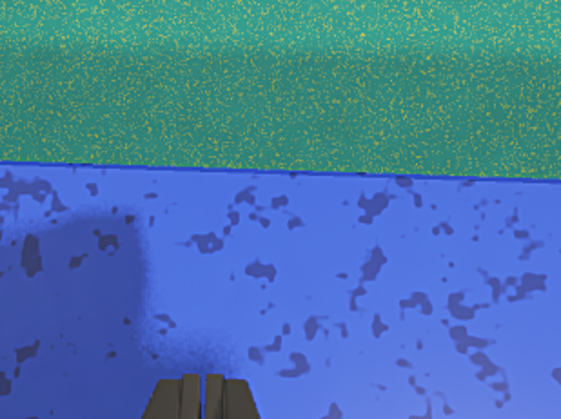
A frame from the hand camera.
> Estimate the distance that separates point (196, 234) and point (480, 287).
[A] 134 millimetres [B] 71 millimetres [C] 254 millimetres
B
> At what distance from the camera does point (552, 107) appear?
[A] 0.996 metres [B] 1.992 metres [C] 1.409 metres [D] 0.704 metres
A
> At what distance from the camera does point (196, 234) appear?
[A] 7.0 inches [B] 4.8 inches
A
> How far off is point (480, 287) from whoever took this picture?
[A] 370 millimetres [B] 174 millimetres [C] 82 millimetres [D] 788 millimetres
B
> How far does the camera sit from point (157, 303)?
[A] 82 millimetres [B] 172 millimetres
B
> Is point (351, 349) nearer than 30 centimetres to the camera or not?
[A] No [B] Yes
B
